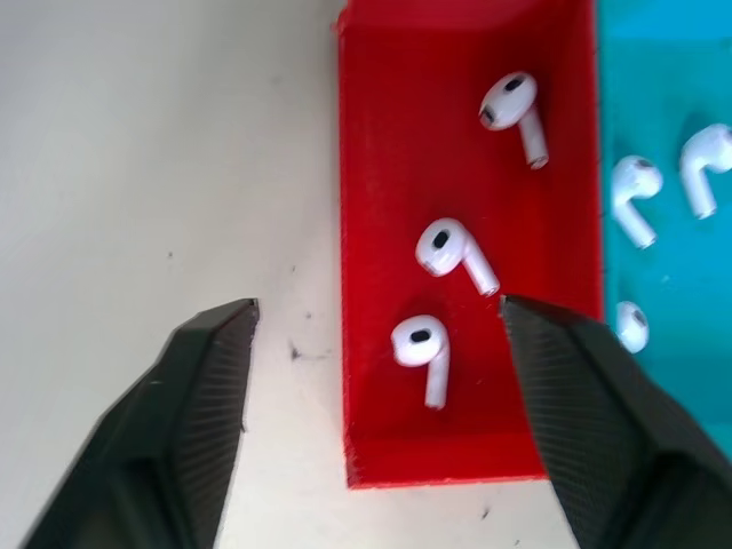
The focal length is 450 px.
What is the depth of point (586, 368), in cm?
6.8
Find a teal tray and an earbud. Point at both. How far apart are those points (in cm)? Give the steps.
Teal tray: pixel (665, 97), depth: about 18.1 cm
Earbud: pixel (507, 105), depth: about 16.7 cm
Gap across the image: about 7.0 cm
Depth gap = 18.1 - 16.7 = 1.4 cm
Distance = sqrt(gap across the image^2 + depth gap^2) = sqrt(7.0^2 + 1.4^2) = 7.1 cm
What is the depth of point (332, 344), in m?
0.180
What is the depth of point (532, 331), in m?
0.088
